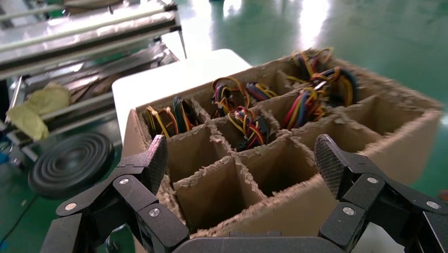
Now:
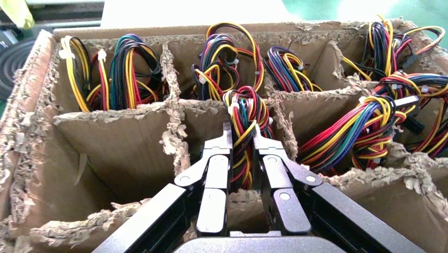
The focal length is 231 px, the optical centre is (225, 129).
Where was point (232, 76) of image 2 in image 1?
[231, 104]
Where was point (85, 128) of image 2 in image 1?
[170, 147]
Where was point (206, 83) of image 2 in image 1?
[222, 107]
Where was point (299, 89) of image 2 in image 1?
[270, 98]
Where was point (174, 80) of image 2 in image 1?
[204, 112]
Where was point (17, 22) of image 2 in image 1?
[34, 137]
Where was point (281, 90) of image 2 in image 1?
[260, 101]
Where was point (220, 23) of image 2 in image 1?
[217, 79]
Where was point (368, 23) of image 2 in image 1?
[293, 56]
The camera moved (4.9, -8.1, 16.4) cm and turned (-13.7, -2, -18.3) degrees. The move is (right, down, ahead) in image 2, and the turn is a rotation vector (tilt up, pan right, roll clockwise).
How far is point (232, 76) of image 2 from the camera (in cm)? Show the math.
Match in image 1: (231, 104)
Lens distortion: small
Corrected for the turn = (231, 104) rotated by (13.7, 2, 18.3) degrees = (257, 51)
Disparity in x = 257 − 232 = 25 px
Pixels from centre = 257 − 225 = 32 px
Depth = (focal length × move right − pixels from centre × move ahead) / disparity = (231 × 4.9 − 32 × 16.4) / 25 = (1131.9 − 524.8) / 25 = 607.1 / 25 = 24.3 cm
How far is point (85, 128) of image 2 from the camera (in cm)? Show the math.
Match in image 1: (170, 147)
Lens distortion: small
Corrected for the turn = (170, 147) rotated by (13.7, 2, 18.3) degrees = (183, 75)
Disparity in x = 183 − 85 = 98 px
Pixels from centre = 183 − 225 = -42 px
Depth = (focal length × move right − pixels from centre × move ahead) / disparity = (231 × 4.9 − (-42) × 16.4) / 98 = (1131.9 − (-688.8)) / 98 = 1820.7 / 98 = 18.6 cm
